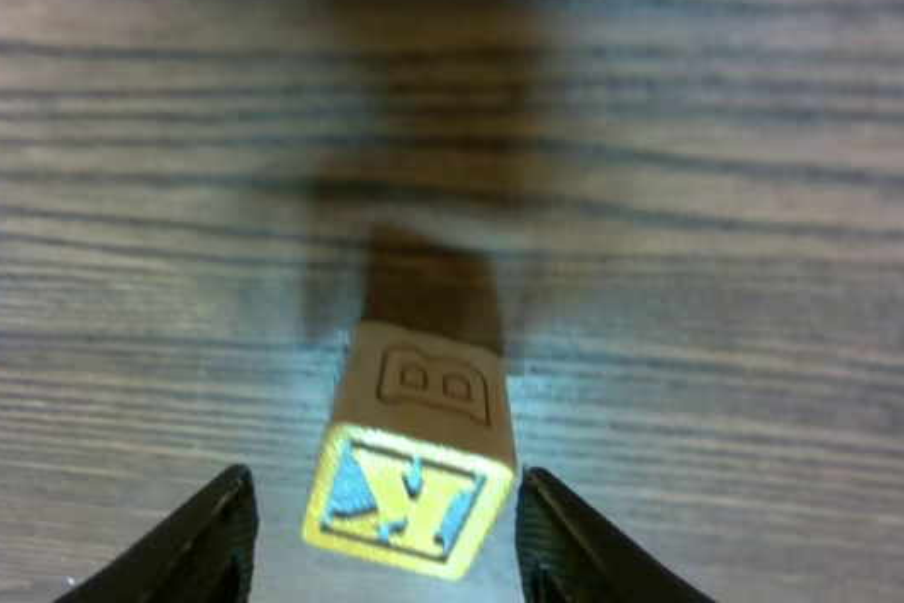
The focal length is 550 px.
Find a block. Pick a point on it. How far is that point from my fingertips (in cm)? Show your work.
Where the fingertips would meet: at (382, 497), depth ≈ 9.5 cm
Block: at (416, 469), depth ≈ 8.6 cm
Forward = object depth - fingertip depth = 8.6 - 9.5 = -0.9 cm
Right of the fingertips ≈ 0.5 cm
Down from the fingertips ≈ -0.7 cm
Straight-line distance = √(forward² + right² + down²) = √((-0.9)² + 0.5² + (-0.7)²) = 1.2 cm
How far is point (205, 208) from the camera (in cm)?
10.1
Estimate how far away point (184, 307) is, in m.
0.112
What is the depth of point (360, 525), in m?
0.092
